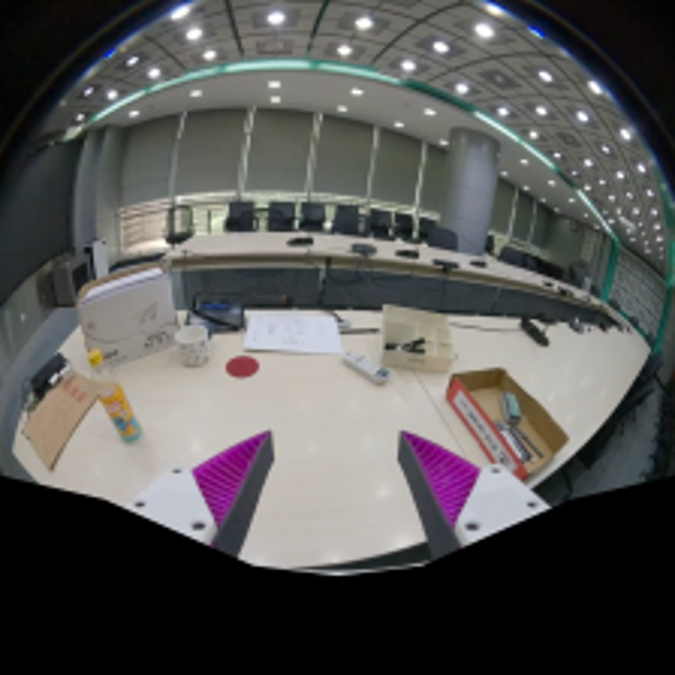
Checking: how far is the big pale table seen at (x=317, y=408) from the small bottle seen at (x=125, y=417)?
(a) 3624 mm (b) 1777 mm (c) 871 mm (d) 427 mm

d

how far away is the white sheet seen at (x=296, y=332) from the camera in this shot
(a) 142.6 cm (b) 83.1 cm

b

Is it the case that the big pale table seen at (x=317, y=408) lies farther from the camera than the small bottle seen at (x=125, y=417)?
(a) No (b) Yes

b

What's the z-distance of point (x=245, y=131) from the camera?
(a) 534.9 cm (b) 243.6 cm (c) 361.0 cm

c

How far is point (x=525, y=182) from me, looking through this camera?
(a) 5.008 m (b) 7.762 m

a

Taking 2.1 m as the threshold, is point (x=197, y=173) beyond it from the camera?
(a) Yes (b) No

a

